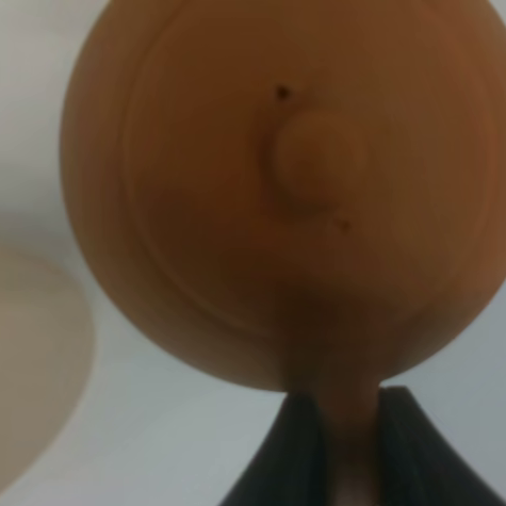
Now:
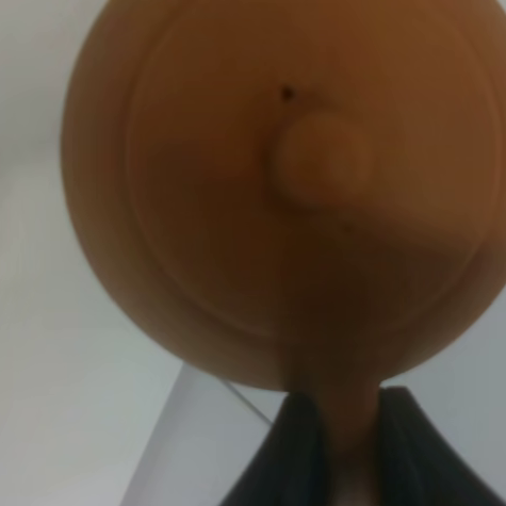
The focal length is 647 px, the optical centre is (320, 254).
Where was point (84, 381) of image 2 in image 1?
[185, 440]
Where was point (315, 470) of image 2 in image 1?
on the gripper
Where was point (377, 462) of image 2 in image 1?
on the gripper
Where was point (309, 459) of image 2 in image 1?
on the gripper
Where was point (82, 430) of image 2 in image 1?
[188, 490]
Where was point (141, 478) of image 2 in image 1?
out of view
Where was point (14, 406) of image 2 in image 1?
[122, 466]
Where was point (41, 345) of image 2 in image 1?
[142, 405]
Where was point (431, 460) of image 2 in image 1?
on the gripper
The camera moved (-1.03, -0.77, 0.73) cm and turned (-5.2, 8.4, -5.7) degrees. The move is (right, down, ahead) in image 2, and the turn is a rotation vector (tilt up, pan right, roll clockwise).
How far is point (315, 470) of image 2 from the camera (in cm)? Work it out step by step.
In image 1: it moves with the camera, so can't triangulate
Depth by eye: about 9.5 cm
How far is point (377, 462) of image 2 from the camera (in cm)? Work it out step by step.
In image 1: it moves with the camera, so can't triangulate
Depth by eye: about 10.9 cm
